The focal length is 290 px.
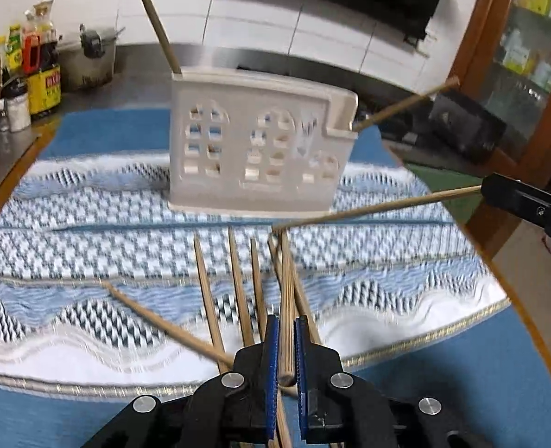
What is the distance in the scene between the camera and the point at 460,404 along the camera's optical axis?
187mm

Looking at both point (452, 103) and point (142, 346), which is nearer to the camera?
point (142, 346)

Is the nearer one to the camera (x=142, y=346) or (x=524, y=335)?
(x=142, y=346)

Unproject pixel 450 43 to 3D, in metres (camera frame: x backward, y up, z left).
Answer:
(-1.023, 0.938, -0.849)

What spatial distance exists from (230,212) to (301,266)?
0.322ft

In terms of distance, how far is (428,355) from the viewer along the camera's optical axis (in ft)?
0.742

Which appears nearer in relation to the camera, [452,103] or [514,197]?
[514,197]

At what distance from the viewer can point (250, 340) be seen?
0.209 metres

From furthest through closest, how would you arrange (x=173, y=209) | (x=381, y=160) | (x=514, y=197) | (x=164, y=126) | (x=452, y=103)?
(x=452, y=103) > (x=381, y=160) > (x=164, y=126) > (x=173, y=209) > (x=514, y=197)

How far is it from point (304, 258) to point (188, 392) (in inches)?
6.90

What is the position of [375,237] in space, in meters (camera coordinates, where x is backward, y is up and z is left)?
(-0.340, -0.016, -0.124)

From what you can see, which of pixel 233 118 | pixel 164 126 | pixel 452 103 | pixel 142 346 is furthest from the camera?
pixel 452 103

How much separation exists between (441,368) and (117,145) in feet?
1.698

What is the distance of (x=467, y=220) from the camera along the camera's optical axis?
3.607 feet

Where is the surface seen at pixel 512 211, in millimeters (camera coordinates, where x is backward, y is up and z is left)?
(-116, 11, -128)

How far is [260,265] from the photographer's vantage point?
272 millimetres

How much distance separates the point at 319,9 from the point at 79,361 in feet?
3.962

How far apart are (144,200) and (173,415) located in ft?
0.931

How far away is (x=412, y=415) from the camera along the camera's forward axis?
5.8 centimetres

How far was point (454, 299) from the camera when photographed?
11.51 inches

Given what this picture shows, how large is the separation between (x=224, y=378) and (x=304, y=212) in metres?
0.273

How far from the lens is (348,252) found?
31.2 centimetres

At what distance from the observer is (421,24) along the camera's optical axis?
892 millimetres
